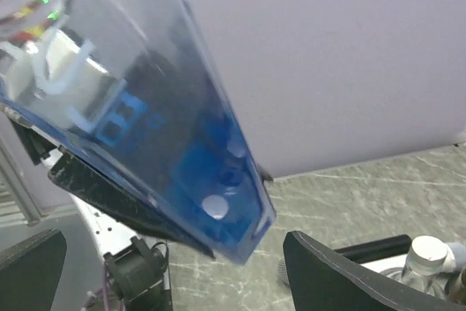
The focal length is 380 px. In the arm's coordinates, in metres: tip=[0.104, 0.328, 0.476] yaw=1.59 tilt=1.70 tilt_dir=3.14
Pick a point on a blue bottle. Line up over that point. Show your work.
Blue bottle: at (85, 50)
Going straight down, the gripper lands: below the image
Offset right in the image: about -0.019 m
Offset up in the image: about 0.030 m
Image right, in the arm's axes = (cos(yaw), sin(yaw)) = (cos(1.59), sin(1.59)) = (-0.019, 1.000)
Image up, in the arm's axes = (-sin(yaw), cos(yaw)) = (-1.000, -0.019)
Move = offset right * image right + offset up * image up = -0.019 * (-0.019, 1.000) + 0.030 * (-1.000, -0.019) = (-0.030, -0.020) m
Goal = tip + move = (0.104, 0.328) + (-0.030, -0.020) = (0.074, 0.308) m
Distance to move = sqrt((-0.030)^2 + (-0.020)^2) = 0.036 m
Lined up already (within 0.02 m)? 0.036 >= 0.02, so no
